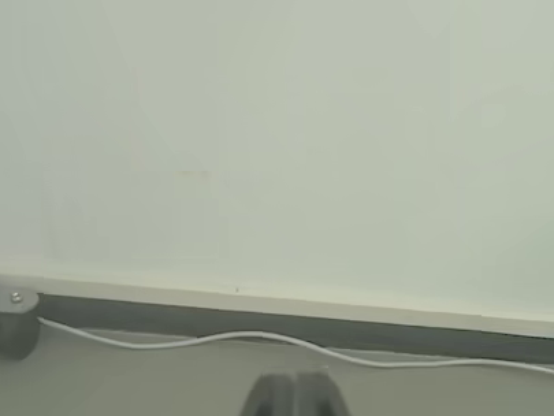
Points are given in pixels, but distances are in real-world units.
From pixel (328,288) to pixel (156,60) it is 31.7 centimeters.
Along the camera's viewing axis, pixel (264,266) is 79.1 centimeters out.
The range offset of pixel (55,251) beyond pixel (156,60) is 11.6 centimeters.
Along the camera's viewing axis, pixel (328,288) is 80.3 centimeters out.
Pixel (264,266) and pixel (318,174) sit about 13.3 centimeters from each other.
